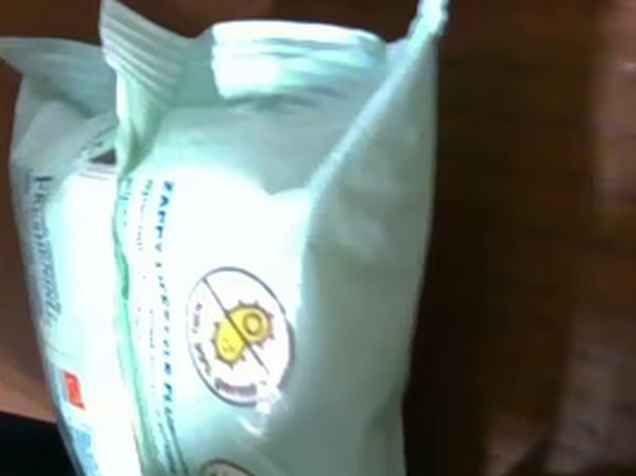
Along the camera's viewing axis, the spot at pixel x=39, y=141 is 10.6 cm out.
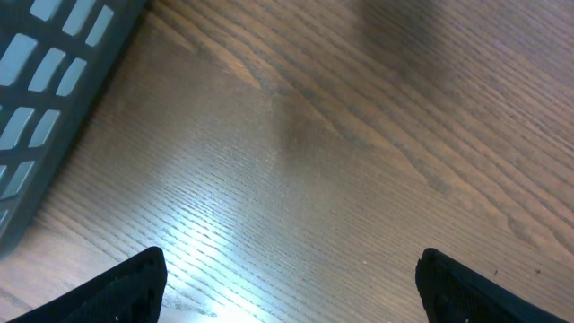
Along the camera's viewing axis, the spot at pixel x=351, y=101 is 24.1 cm out.
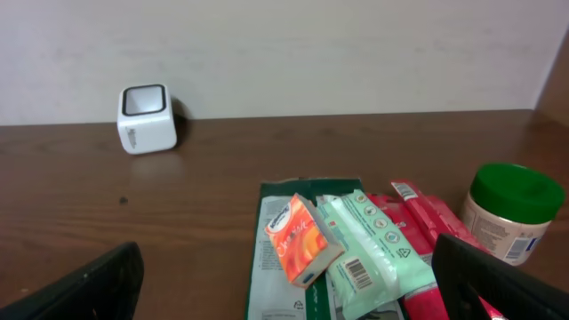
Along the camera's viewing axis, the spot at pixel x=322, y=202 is 35.1 cm out.
